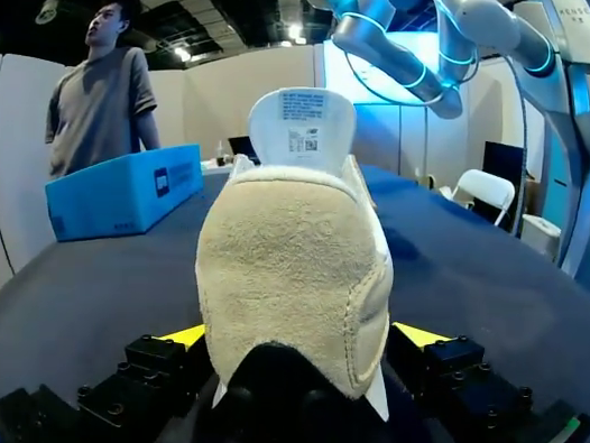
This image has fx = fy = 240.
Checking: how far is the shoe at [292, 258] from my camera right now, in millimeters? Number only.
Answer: 65
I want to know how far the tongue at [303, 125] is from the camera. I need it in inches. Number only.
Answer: 6.7
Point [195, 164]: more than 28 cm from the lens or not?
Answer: Yes.
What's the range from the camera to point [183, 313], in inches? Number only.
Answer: 7.0
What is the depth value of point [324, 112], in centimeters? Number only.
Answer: 16.2
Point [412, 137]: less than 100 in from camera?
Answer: Yes.
